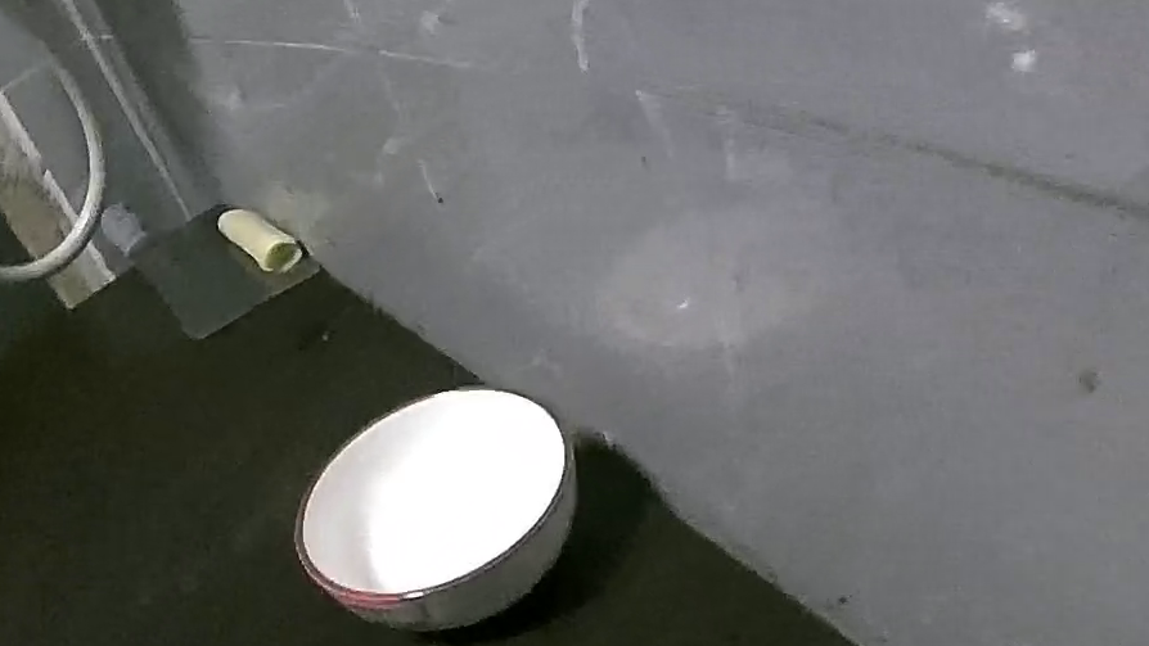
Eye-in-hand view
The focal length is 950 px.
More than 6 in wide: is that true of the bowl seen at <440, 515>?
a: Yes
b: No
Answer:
b
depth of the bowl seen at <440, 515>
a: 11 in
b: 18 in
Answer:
a
